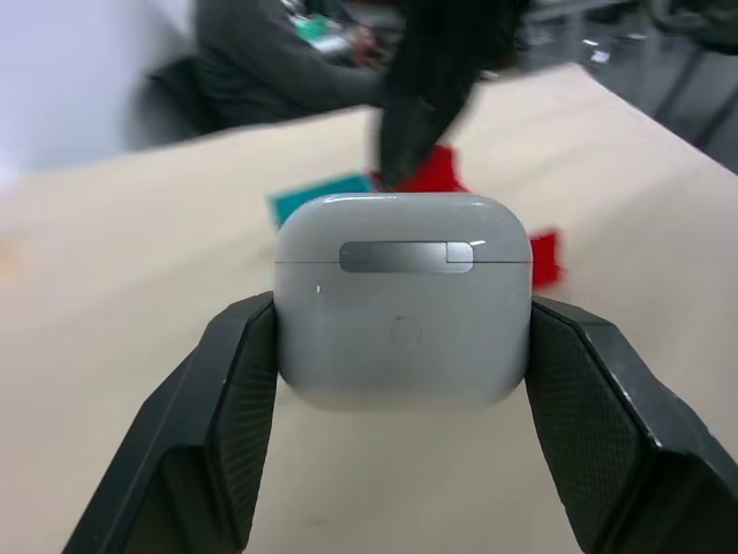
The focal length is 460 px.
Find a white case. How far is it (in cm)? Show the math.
Pixel: (404, 300)
Opposite edges: (275, 301), (531, 301)
Span in pixels = 531 - 275 = 256 px
True span ~ 5.1 cm
Distance from the camera = focal length * true span / span in pixels = 460 * 5.1 / 256 = 9.2 cm
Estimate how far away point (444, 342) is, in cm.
8.8
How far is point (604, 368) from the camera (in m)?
0.066
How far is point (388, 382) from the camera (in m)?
0.089
